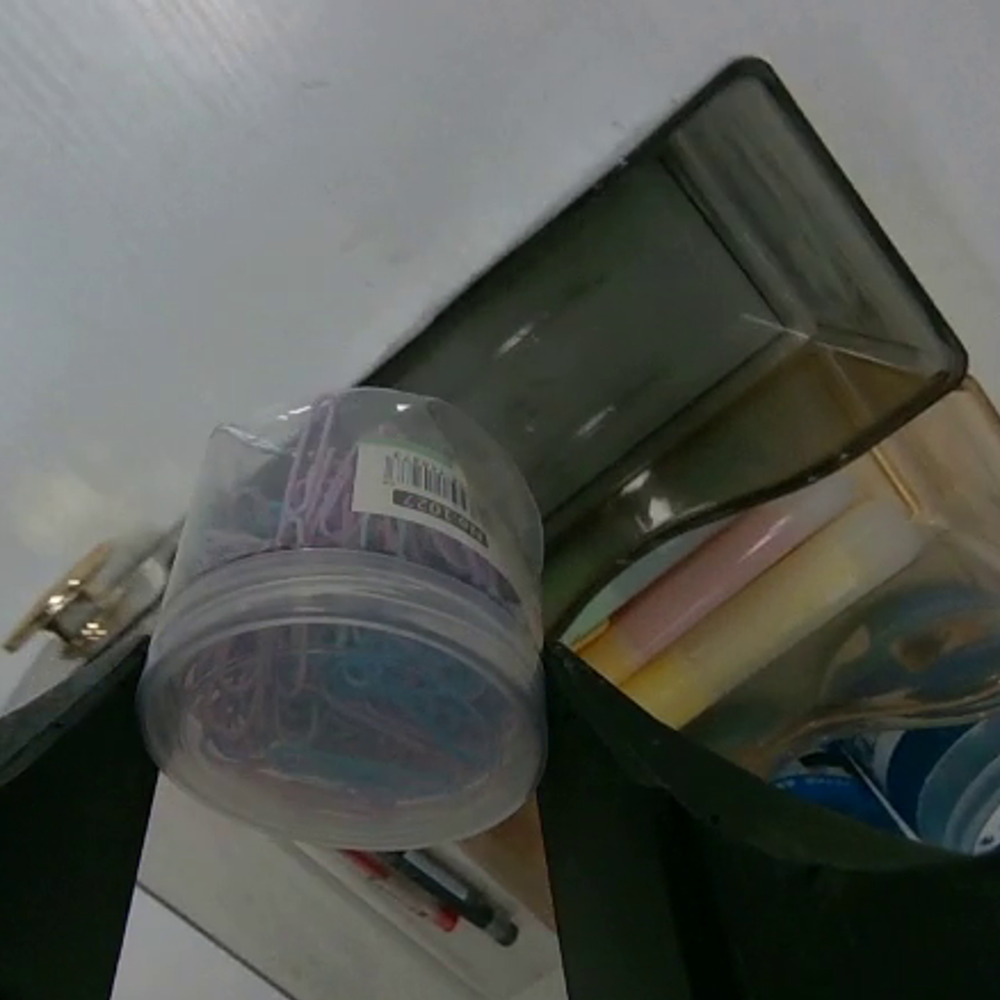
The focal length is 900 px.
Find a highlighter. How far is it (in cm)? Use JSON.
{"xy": [871, 542], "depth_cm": 25.8}
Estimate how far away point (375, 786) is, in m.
0.134
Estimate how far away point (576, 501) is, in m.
0.260
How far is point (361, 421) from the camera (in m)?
0.148
